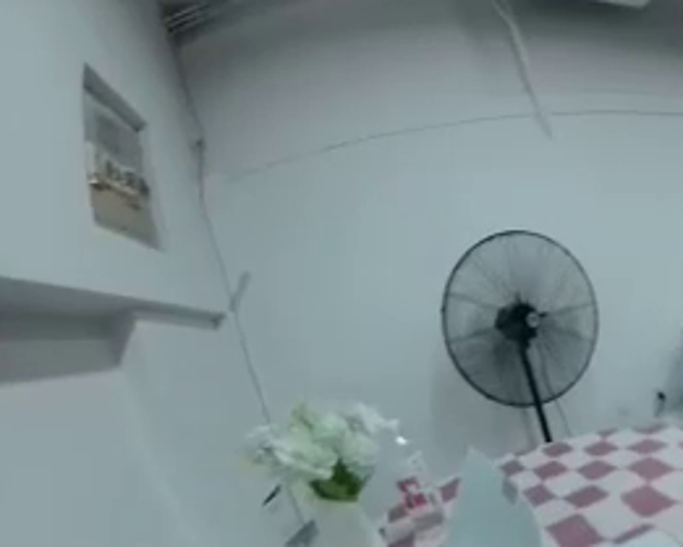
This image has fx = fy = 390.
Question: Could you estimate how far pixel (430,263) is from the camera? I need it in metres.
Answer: Approximately 1.99 metres.

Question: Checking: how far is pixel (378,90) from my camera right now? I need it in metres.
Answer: Approximately 2.21 metres.

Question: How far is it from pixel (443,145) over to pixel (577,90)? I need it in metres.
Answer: Approximately 0.90 metres.

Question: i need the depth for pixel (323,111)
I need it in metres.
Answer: Approximately 2.21 metres.

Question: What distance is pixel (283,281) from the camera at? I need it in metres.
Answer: Approximately 2.05 metres.

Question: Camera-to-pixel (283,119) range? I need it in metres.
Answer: Approximately 2.23 metres.

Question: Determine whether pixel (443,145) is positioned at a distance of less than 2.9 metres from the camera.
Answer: Yes.

